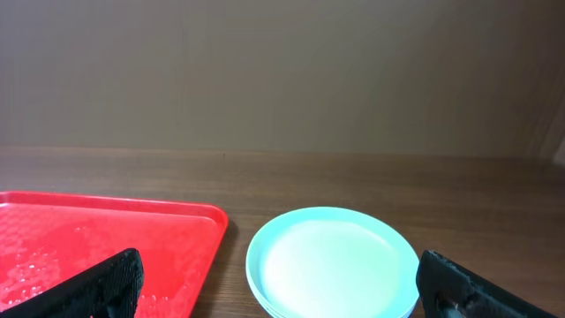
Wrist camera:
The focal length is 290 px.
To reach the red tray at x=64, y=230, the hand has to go left.
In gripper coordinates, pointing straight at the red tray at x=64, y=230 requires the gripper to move down.
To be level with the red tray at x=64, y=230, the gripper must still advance 23.7 cm.
